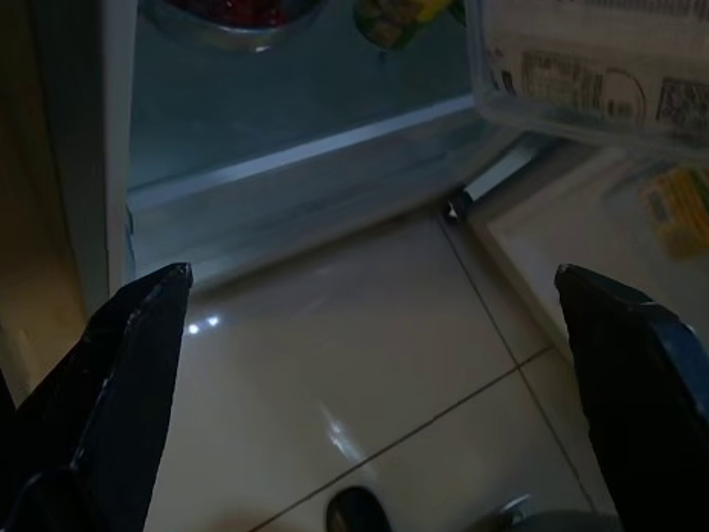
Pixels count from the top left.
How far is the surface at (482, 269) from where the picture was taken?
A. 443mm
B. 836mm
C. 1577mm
B.
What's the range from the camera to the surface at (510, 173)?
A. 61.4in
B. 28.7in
B.
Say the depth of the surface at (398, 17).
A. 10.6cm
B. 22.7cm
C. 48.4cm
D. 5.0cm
C.
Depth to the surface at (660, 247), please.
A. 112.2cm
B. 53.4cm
B.
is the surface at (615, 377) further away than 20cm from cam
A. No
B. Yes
A.
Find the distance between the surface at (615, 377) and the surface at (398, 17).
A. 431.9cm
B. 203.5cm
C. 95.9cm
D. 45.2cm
D.
